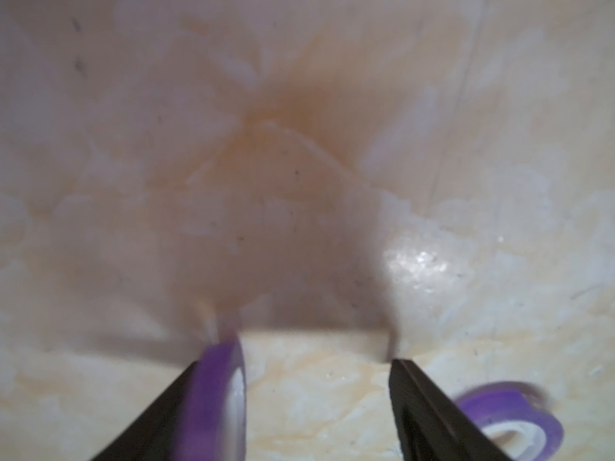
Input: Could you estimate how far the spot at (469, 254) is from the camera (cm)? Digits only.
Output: 8.0
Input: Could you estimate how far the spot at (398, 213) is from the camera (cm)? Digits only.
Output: 7.3
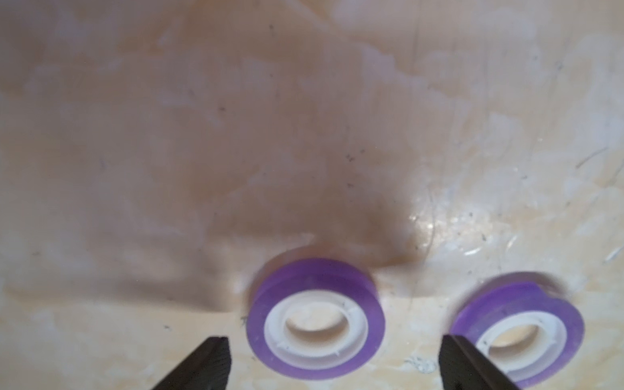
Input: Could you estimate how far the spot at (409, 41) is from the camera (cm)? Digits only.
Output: 6.8
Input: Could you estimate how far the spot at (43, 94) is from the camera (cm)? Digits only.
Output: 7.6
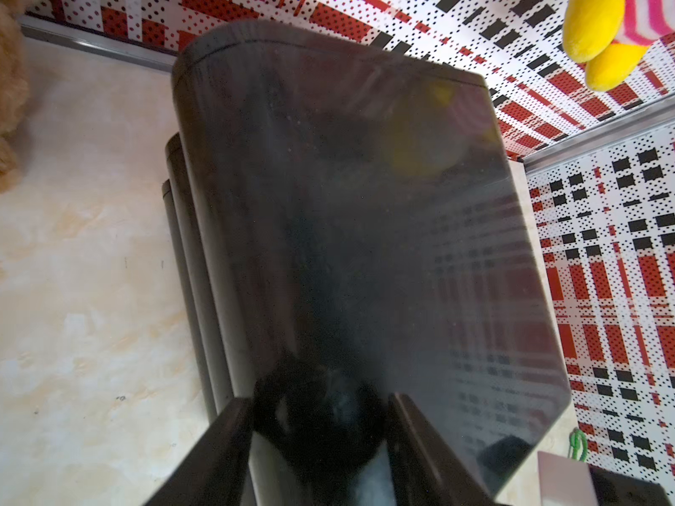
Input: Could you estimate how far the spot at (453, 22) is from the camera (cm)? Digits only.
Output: 31.6
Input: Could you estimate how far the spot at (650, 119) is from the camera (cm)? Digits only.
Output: 51.8
